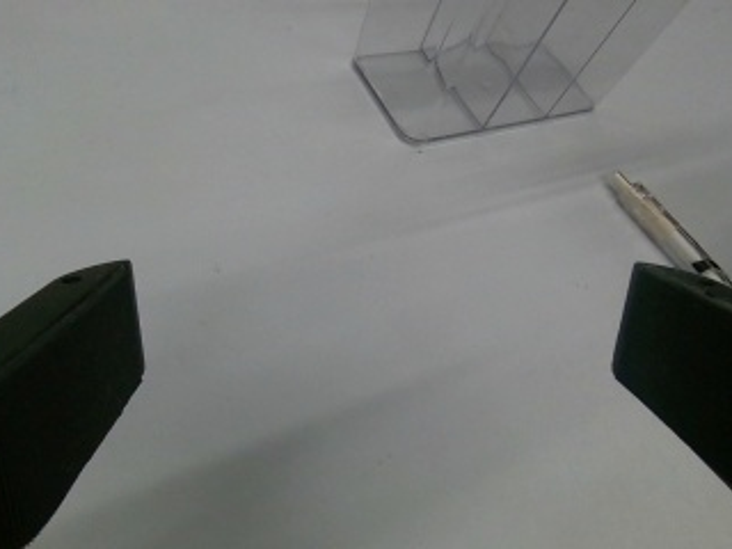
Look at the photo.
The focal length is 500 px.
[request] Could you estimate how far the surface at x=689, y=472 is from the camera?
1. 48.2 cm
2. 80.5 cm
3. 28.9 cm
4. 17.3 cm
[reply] 4.
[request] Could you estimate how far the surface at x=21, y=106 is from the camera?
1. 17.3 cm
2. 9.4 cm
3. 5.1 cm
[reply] 1.
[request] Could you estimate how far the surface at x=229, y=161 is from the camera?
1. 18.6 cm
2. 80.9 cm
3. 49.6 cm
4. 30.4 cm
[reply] 1.
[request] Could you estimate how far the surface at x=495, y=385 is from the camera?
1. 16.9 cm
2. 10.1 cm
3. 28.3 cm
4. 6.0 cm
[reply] 1.
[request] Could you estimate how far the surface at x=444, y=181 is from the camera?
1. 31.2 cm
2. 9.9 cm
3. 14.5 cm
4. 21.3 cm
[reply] 4.
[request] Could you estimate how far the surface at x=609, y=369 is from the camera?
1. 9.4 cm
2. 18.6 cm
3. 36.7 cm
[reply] 2.
